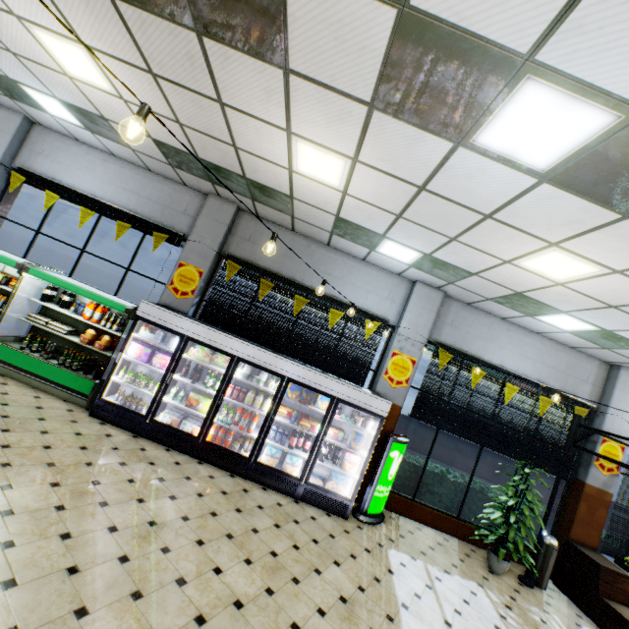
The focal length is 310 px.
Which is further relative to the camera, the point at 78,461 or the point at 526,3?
the point at 78,461

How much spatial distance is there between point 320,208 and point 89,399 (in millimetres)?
5475

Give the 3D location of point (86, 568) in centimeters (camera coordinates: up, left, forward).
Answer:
(-237, 212, 293)

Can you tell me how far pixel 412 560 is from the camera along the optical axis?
534 cm

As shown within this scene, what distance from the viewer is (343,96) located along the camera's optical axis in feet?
9.83

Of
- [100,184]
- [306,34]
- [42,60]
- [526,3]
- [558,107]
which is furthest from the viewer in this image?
[100,184]

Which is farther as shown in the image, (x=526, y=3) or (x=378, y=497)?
(x=378, y=497)

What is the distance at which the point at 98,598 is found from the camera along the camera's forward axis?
8.93ft

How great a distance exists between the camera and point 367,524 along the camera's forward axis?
19.5 feet

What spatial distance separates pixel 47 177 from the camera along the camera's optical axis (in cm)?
701

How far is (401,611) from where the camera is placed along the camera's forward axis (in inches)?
159

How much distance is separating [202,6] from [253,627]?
5650mm

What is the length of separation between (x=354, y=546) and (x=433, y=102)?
6030mm

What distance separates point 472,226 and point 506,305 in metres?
3.06

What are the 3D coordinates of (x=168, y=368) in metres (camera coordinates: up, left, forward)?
(-1.00, 2.71, 5.85)

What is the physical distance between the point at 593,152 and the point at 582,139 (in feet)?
0.60

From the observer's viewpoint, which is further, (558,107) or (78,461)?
(78,461)

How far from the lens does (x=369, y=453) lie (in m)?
5.91

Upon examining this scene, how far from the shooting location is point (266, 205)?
6473 mm

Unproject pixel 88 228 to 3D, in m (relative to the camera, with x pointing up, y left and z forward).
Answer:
(21.52, 56.43, 78.69)

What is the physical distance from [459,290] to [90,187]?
858cm

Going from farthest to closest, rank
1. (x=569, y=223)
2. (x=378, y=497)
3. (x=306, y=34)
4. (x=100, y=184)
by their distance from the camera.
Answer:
(x=100, y=184), (x=378, y=497), (x=569, y=223), (x=306, y=34)

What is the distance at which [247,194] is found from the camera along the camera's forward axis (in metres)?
6.28
